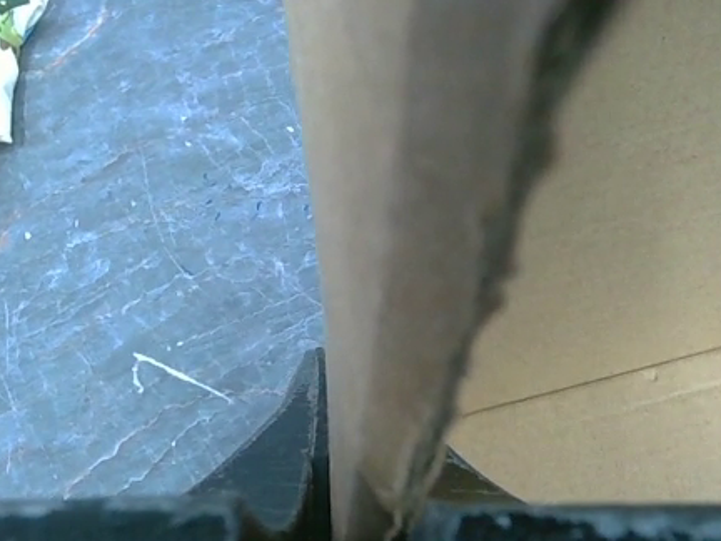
Calculate the distance from the surface at (206, 299) to the surface at (202, 409). (in millimeters) 69 mm
distance from camera to the surface at (202, 409) in millimeters? 366 mm
If I'm looking through this camera, how far away is the surface at (254, 111) in millimeters? 468 mm
Along the viewing direction, how far away is the surface at (237, 132) in millimeters? 459 mm
depth of the surface at (156, 2)
(in millimeters) 528 mm
distance the surface at (12, 199) and the surface at (161, 261)
(in millimeters) 124 mm
How far is the surface at (156, 2) located from the surface at (254, 111) in millimeters? 150 mm
How much distance separates the camera from the surface at (161, 261) in millimeters? 413 mm
